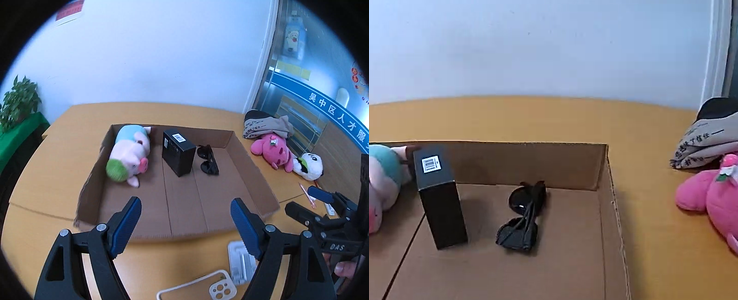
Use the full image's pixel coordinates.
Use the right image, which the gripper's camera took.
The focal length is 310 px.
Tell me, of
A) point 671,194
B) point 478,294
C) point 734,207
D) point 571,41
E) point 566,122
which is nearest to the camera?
point 478,294

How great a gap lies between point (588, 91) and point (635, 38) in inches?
8.68

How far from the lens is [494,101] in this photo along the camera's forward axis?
0.896m

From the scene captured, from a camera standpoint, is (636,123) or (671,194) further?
(636,123)

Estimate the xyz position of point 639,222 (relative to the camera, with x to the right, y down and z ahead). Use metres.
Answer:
(0.132, 0.101, 0.449)

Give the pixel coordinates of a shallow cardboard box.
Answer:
[613, 231]

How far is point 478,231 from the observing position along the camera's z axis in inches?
15.75

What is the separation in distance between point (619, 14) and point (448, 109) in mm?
558

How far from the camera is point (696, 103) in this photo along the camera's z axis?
94.5cm

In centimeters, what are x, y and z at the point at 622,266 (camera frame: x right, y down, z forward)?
(6.7, 10.3, 26.9)

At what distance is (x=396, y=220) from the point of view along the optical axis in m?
0.409

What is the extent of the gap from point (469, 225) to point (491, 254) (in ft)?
0.211

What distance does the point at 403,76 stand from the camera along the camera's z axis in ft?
2.934

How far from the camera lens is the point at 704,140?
54.0 centimetres

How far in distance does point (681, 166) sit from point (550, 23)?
1.714 ft

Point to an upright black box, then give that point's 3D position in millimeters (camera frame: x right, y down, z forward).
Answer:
(440, 198), at (-128, 52, 335)

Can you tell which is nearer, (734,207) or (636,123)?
(734,207)

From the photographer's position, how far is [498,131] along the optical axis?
705 mm

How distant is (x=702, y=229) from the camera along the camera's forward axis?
1.449 ft
